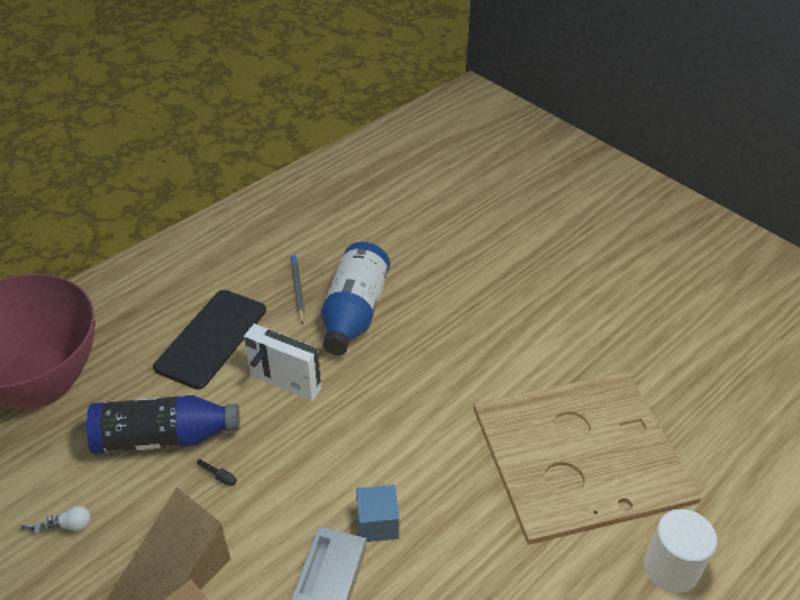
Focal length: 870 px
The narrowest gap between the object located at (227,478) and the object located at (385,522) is 13.5 cm.
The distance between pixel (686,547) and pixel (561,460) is 17.4 cm.
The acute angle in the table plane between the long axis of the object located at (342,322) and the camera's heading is 12°.
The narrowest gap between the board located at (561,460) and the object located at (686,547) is 3.2 cm.
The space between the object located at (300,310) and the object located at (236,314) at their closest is 3.9 cm.
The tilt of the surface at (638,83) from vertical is 0°.
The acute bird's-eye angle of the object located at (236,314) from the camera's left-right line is 64°.
